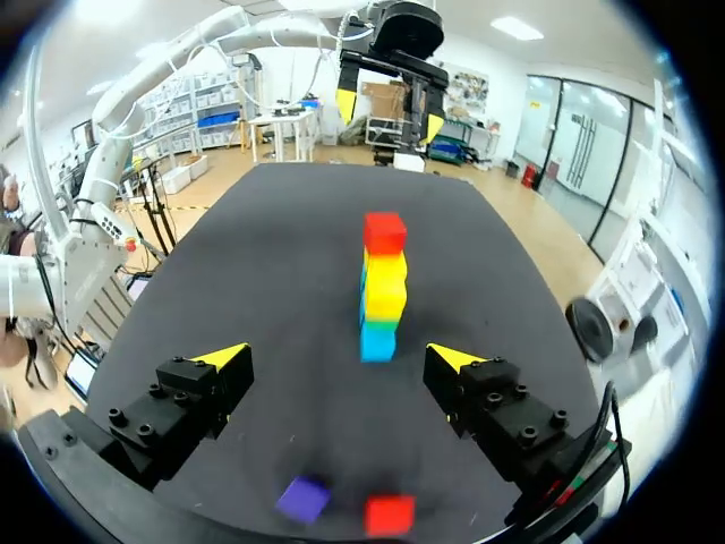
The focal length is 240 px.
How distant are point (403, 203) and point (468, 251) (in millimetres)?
182

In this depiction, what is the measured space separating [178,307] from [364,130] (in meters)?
4.141

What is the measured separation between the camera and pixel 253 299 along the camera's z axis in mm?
279

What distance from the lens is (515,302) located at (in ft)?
0.955

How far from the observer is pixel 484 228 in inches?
17.62

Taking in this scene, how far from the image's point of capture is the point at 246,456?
143mm

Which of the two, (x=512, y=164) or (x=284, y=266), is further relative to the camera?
(x=512, y=164)

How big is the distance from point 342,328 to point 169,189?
10.309 ft

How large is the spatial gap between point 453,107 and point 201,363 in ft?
15.715

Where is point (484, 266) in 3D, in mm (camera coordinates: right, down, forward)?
(227, 5, 351)

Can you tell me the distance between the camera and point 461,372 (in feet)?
0.224

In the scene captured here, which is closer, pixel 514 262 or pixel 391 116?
pixel 514 262

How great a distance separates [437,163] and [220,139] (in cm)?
401.4

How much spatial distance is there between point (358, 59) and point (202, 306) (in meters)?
0.353

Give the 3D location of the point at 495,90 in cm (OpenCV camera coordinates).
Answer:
(277.3, -324.8, 291.8)

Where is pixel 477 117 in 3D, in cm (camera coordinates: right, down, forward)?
(244.3, -274.8, 337.3)

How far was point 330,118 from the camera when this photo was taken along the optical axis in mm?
3595

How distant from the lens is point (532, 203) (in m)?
2.688

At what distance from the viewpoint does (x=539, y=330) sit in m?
0.249

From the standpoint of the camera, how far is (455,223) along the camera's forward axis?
1.477 ft

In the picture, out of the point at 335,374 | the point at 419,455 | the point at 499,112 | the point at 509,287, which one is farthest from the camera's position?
the point at 499,112

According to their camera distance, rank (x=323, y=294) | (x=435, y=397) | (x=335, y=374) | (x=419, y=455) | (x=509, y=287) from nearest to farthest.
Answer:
(x=435, y=397), (x=419, y=455), (x=335, y=374), (x=323, y=294), (x=509, y=287)

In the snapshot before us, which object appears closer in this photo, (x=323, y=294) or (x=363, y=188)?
(x=323, y=294)
